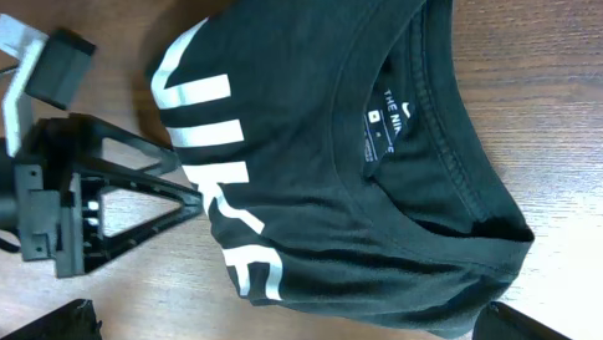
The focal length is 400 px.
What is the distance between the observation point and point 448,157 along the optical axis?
260 millimetres

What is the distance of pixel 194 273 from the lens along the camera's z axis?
0.383 metres

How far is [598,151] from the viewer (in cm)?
25.3

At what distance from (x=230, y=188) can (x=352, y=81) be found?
0.111 m

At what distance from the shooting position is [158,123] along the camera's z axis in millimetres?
337

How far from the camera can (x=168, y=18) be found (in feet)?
0.996

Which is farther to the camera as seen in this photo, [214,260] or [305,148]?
[214,260]

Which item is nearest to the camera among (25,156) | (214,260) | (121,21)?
(25,156)

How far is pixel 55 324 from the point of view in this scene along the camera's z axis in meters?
0.076

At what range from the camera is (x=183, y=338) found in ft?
1.374

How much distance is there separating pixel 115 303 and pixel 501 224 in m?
0.390

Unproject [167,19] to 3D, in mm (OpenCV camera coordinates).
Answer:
(-103, -115, 304)

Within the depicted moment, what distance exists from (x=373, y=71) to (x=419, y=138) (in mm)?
54

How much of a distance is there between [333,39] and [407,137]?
3.04 inches

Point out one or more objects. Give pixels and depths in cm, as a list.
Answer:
- collar [391,137]: 25.7 cm

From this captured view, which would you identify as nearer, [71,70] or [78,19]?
[71,70]

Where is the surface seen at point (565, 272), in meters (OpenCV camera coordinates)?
(0.182, 0.071, 0.283)

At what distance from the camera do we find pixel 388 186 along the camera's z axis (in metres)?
0.271
